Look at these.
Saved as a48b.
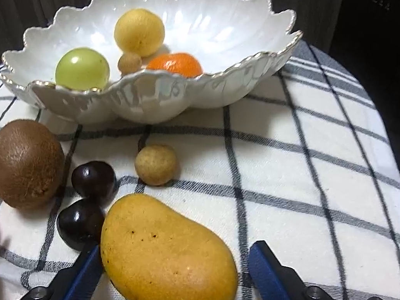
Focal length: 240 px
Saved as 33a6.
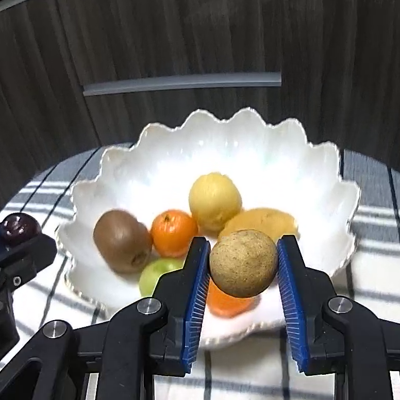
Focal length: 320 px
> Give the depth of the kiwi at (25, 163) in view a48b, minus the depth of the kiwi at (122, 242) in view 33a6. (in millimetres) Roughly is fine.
-144
